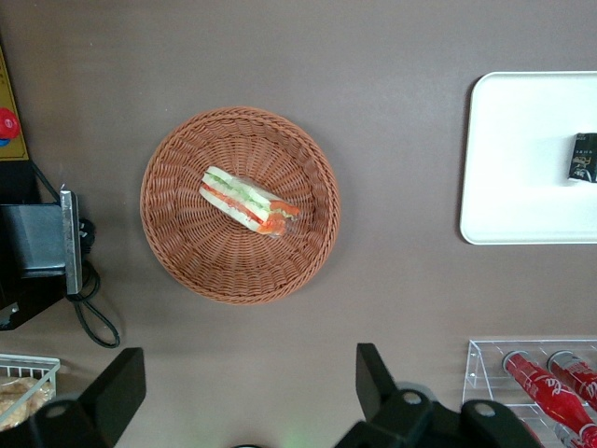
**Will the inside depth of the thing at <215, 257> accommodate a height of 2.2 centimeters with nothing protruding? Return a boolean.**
true

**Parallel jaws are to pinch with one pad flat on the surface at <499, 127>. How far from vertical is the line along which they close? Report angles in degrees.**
0

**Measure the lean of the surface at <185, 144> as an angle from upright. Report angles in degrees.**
36

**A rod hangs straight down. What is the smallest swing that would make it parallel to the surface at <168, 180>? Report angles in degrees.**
37

